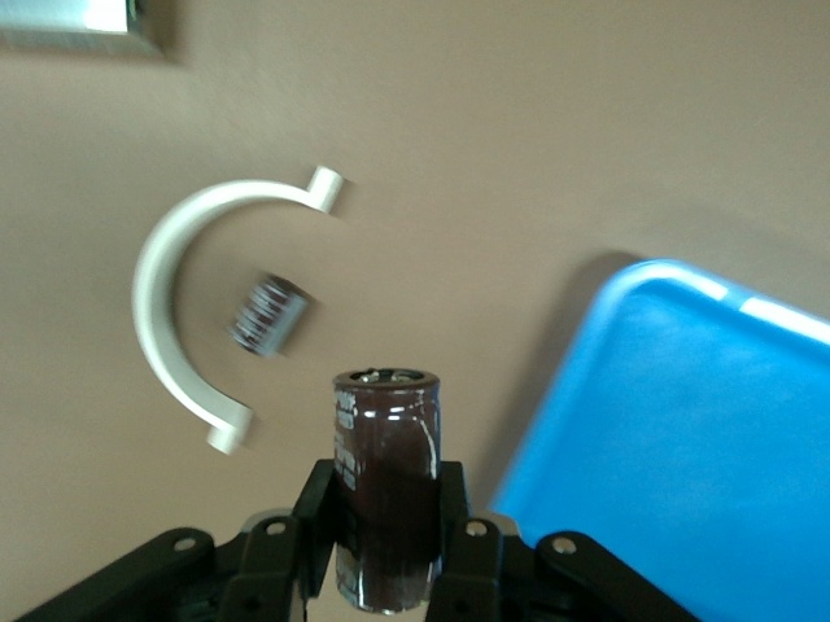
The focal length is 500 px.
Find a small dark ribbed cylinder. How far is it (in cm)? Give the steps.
Pixel: (269, 315)
Edges: (245, 301), (290, 331)
Size in pixels = √((290 - 245)² + (331 - 301)²) = 54 px
Actual size ≈ 3.5 cm
Distance from the camera = focal length × actual size / size in pixels = 500 × 3.5 / 54 = 32.4 cm
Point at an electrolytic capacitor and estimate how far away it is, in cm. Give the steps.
Pixel: (387, 483)
Edges: (341, 491), (440, 491)
Size in pixels = 440 - 341 = 99 px
Actual size ≈ 2.7 cm
Distance from the camera = focal length × actual size / size in pixels = 500 × 2.7 / 99 = 13.6 cm
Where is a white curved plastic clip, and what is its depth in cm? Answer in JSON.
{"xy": [153, 303], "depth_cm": 32.7}
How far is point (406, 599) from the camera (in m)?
0.14
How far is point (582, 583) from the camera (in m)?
0.10
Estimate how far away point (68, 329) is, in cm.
35.1
